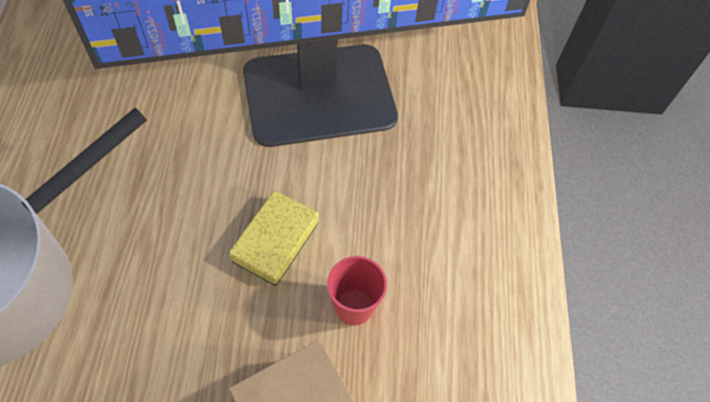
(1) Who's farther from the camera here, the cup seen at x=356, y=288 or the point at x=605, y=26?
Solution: The point at x=605, y=26.
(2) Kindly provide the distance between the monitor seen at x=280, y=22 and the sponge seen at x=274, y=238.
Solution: 11.1 in.
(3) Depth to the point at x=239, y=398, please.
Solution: 26.6 in.
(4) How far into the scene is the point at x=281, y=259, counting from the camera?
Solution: 31.7 in.
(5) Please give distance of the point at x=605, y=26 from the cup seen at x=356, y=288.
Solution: 47.6 in.
